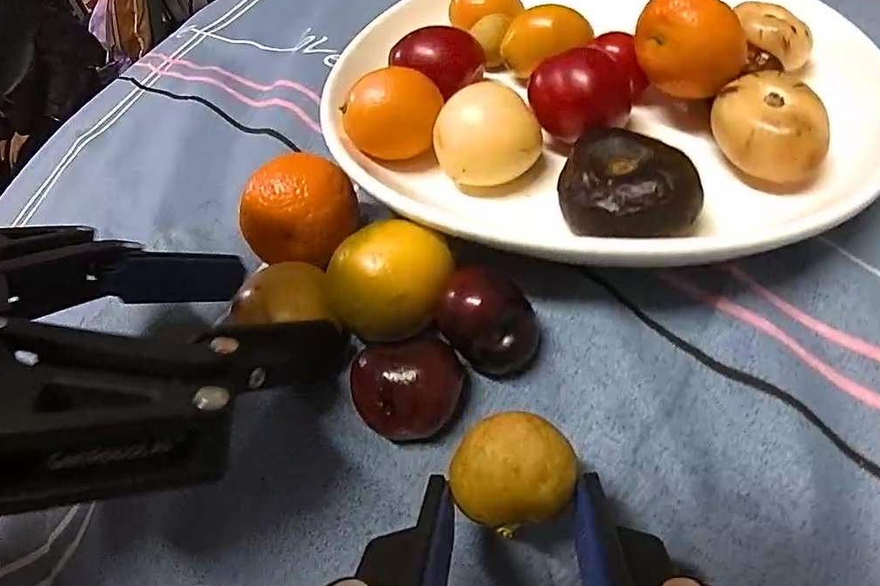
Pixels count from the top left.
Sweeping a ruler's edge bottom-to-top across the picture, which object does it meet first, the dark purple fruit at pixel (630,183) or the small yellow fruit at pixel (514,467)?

the small yellow fruit

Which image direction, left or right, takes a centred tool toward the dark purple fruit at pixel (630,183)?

right

